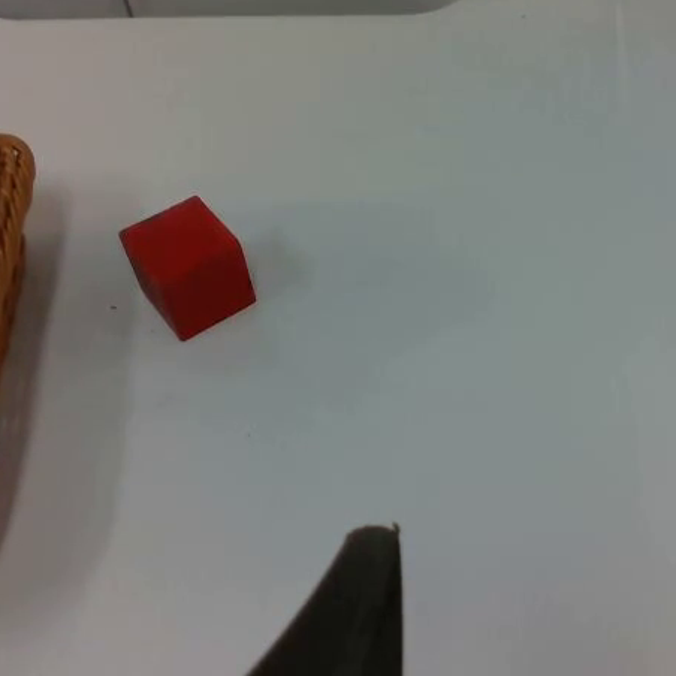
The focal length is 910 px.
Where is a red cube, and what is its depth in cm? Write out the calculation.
Pixel: (189, 263)
Opposite edges: (163, 211), (218, 320)
Size in the image = √((218 - 163)² + (320 - 211)²) = 122 px
Physical size ≈ 6.7 cm
Depth = focal length × physical size / size in the image = 910 × 6.7 / 122 = 50.0 cm
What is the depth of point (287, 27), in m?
0.718
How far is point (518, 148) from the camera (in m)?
0.611
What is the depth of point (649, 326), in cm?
50.7
